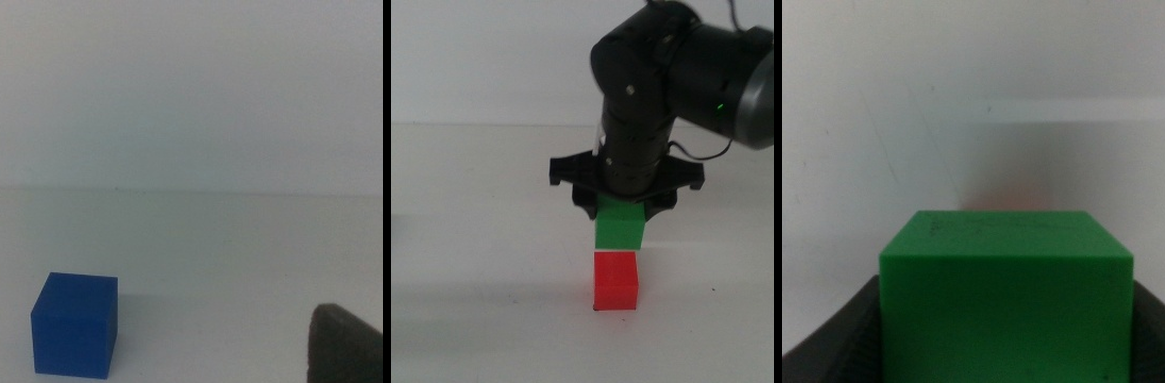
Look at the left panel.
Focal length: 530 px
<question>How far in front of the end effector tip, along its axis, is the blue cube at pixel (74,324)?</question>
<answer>About 0.192 m</answer>
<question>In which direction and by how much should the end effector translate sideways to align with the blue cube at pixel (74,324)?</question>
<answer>0.039 m left</answer>
